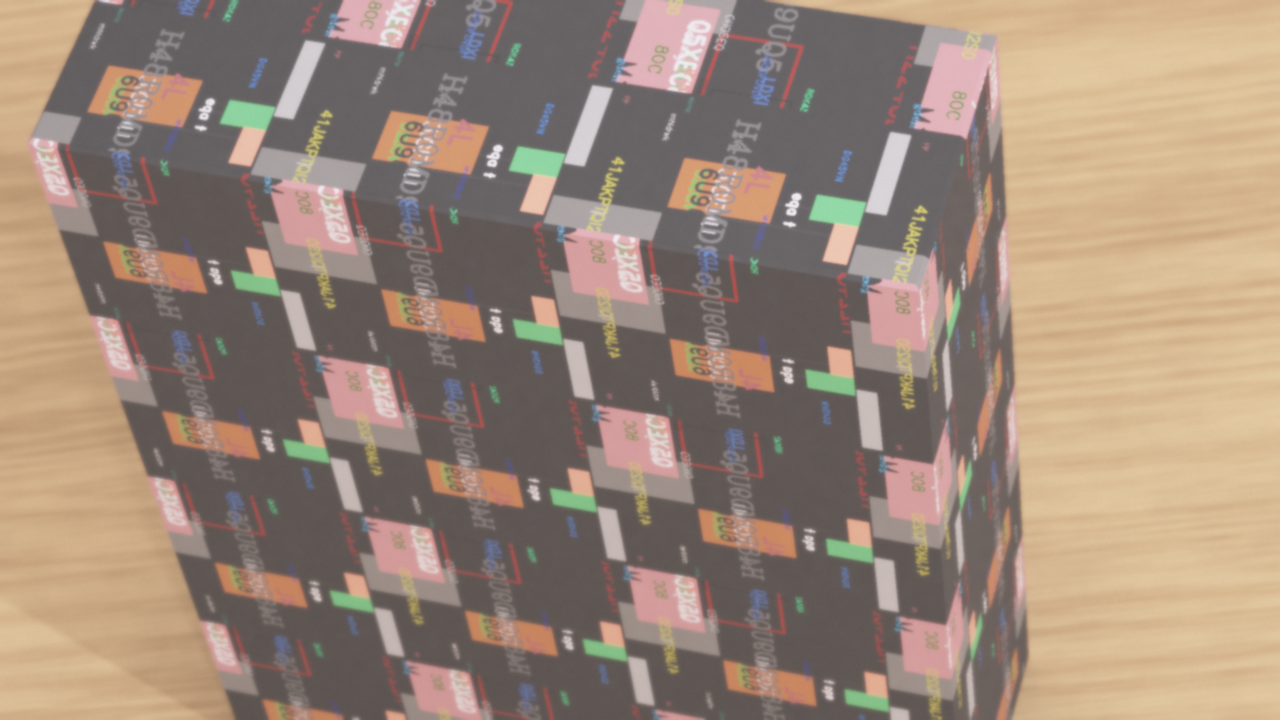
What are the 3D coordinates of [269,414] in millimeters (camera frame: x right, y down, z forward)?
(-68, 10, 744)

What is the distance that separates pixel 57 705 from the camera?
0.87m

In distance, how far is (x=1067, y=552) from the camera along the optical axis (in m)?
0.86

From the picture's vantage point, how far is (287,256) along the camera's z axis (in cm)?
69.9

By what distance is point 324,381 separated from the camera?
2.392ft

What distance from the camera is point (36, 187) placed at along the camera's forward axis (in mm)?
951

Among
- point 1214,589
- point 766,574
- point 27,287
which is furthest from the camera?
point 27,287

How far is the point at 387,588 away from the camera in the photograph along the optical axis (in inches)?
30.89

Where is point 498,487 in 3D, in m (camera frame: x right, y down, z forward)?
(-0.026, 0.023, 0.742)

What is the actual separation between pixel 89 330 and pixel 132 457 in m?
0.04

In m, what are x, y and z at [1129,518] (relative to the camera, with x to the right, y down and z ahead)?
(0.105, 0.034, 0.865)

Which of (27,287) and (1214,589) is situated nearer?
(1214,589)

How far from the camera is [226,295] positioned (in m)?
0.71

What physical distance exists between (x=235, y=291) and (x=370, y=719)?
0.15 m

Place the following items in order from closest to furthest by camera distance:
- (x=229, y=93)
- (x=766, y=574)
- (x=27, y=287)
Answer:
(x=229, y=93) → (x=766, y=574) → (x=27, y=287)

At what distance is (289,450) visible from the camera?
75.2cm

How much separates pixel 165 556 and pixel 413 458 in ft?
0.52

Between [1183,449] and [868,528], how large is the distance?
175mm

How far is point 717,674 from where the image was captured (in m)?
0.78

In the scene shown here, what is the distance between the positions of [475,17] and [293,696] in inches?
7.52

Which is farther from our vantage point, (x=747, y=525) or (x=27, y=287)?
(x=27, y=287)

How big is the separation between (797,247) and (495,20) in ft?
0.24
